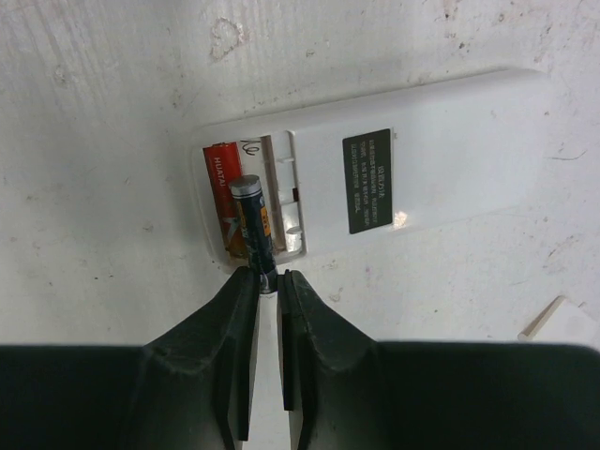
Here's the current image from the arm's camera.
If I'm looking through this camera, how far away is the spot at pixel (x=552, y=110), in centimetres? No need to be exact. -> 17 cm from the camera.
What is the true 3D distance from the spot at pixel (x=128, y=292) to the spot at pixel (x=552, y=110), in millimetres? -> Close to 189 mm.
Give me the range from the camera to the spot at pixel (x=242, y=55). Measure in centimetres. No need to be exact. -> Around 13 cm.
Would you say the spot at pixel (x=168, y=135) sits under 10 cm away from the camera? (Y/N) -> N.
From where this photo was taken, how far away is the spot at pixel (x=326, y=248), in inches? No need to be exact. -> 6 in or so.
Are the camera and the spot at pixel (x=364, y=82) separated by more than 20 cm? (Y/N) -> N.
